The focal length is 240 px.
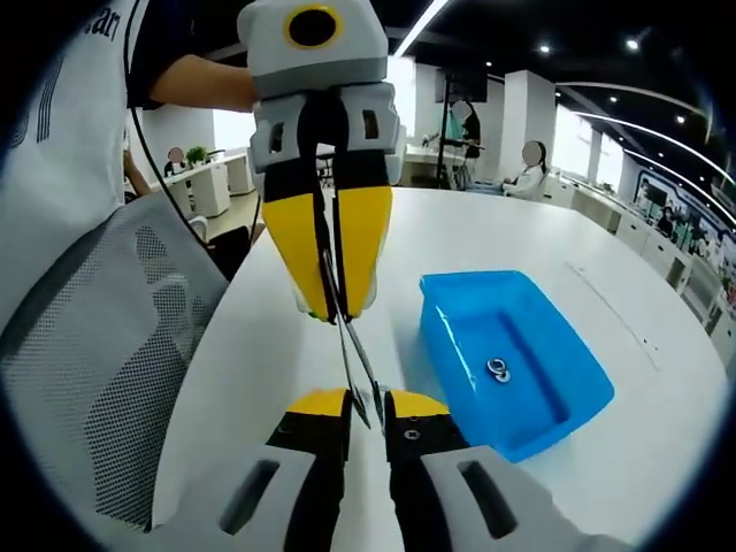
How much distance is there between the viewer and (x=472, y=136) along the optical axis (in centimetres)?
219.5

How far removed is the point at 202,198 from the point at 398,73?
12.065 feet

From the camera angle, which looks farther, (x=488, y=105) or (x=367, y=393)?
(x=488, y=105)

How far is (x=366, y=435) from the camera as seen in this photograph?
142mm

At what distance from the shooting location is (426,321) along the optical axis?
0.684 ft

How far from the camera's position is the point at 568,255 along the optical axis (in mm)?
381

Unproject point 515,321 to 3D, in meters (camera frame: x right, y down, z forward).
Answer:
(0.155, 0.044, 0.223)

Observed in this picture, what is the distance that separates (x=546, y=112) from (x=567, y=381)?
461.0cm

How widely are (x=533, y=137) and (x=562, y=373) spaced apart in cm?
432.3

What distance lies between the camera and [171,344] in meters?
0.19

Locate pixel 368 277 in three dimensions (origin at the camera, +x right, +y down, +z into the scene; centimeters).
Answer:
(-0.1, -0.1, 8.2)

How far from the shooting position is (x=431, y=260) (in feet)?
1.11

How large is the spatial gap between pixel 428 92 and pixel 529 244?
4191mm

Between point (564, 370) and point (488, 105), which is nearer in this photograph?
point (564, 370)

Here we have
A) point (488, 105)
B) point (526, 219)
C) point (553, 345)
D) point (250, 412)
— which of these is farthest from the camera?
point (488, 105)

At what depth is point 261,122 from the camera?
0.10m

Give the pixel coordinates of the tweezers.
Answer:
(360,352)

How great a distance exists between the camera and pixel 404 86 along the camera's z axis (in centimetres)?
312.7
